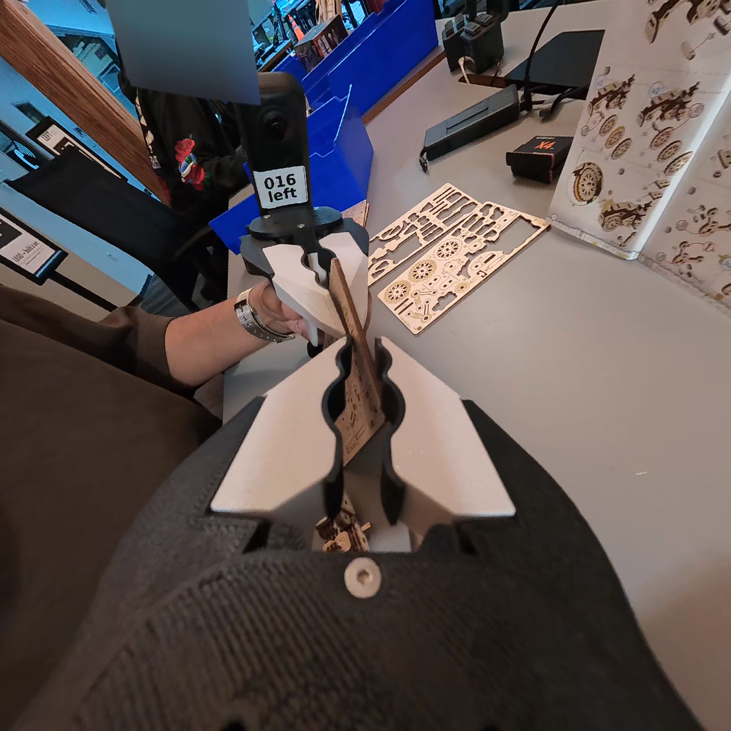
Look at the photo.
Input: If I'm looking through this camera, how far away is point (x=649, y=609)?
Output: 15 centimeters
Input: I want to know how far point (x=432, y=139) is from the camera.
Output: 45 centimeters
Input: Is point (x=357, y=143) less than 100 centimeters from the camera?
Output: yes
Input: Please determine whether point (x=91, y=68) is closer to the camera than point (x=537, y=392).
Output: no
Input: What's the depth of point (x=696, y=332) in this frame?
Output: 19 centimeters
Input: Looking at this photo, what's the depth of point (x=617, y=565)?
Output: 16 centimeters
